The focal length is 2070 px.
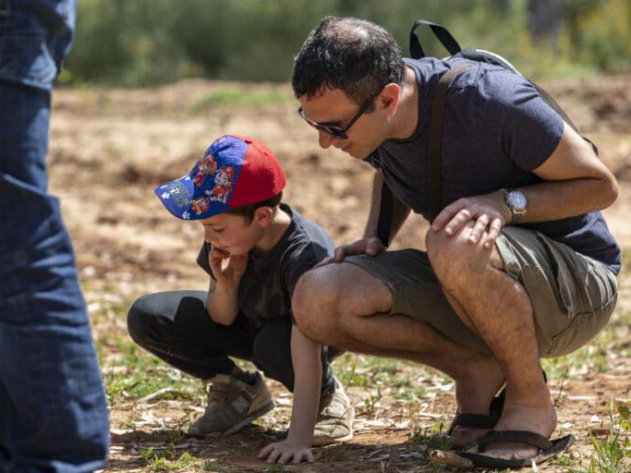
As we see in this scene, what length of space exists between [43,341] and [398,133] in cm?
227

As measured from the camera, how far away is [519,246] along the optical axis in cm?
655

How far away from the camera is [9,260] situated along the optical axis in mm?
4665

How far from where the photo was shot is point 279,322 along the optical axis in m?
7.25

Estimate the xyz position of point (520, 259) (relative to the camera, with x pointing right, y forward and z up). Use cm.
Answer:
(64, 649, -7)

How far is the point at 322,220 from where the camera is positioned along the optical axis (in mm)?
16594

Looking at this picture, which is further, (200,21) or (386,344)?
(200,21)

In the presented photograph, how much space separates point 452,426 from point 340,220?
373 inches

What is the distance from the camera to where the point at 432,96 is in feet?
22.0

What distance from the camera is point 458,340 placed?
7.02 metres

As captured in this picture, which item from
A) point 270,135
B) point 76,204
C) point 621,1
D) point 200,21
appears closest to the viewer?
point 76,204

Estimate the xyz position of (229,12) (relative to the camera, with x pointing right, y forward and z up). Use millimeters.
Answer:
(-1421, 34229, 3705)

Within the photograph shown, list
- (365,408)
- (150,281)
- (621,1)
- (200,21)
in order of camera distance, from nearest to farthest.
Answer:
(365,408) < (150,281) < (200,21) < (621,1)

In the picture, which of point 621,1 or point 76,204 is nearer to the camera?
point 76,204

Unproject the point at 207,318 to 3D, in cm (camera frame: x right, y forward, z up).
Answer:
(-39, 754, -30)

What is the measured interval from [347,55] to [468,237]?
27.0 inches

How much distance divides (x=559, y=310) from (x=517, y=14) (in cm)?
3106

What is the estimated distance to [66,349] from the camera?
15.7ft

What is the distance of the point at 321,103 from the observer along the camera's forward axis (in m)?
6.51

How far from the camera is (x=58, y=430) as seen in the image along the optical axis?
4758 millimetres

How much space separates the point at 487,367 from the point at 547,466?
0.79 m

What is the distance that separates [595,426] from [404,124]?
1451mm

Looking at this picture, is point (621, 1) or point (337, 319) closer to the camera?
point (337, 319)
